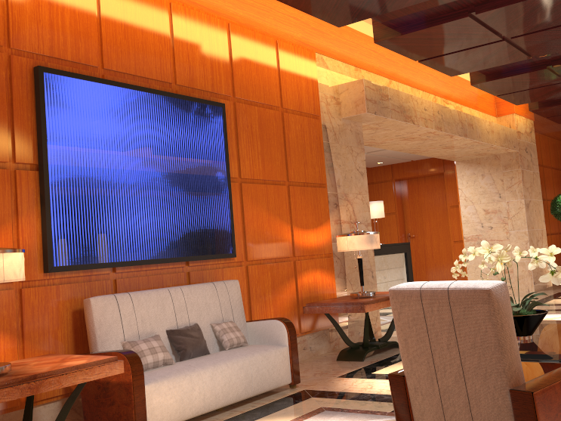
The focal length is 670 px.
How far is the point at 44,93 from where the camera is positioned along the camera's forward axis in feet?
15.5

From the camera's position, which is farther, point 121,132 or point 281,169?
point 281,169

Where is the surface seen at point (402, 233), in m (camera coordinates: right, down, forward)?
(2.93, 0.56, 16.10)

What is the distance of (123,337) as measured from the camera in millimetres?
4753

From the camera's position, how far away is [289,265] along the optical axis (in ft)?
22.9

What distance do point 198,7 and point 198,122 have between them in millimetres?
1164

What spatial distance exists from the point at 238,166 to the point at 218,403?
2.46m

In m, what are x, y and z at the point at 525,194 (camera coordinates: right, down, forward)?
(4.83, -0.31, 13.10)

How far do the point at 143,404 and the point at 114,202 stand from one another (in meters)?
1.60

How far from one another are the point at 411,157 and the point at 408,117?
528cm

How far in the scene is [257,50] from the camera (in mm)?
6924

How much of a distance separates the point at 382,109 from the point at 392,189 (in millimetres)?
7851

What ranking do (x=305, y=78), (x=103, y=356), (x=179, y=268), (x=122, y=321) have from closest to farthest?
(x=103, y=356), (x=122, y=321), (x=179, y=268), (x=305, y=78)

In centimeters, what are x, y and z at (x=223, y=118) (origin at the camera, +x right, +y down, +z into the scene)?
(-53, -87, 627)

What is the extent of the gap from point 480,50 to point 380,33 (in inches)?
55.6

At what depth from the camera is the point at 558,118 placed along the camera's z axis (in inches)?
503

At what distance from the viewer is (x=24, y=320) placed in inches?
177

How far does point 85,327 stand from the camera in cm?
488

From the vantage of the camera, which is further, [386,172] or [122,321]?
[386,172]

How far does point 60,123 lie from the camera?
4812mm

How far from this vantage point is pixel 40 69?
471 centimetres

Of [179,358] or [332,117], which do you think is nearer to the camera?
[179,358]

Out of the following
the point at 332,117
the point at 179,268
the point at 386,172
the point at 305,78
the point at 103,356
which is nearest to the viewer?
the point at 103,356
